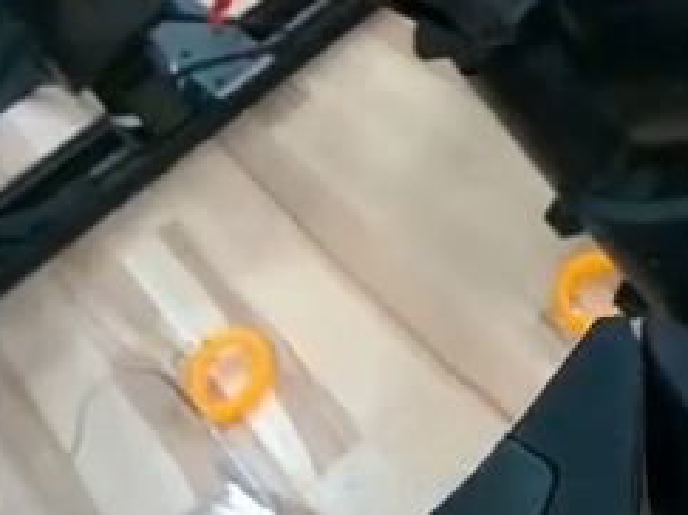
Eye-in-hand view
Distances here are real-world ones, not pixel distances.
Q1. How far do you reckon the spot at x=604, y=264 is from the spot at x=363, y=374?
A1. 14.9 cm

Q2. Let me know the depth of the spot at x=363, y=374.
A2. 53.5 cm

Q3. Which is the closer of the two, the spot at x=324, y=462 or the spot at x=259, y=281?
A3. the spot at x=324, y=462

Q4. Range to the spot at x=615, y=389?
A4. 8.1 cm

Q5. Camera-to-spot at x=208, y=343 range?
A5. 59.1 cm

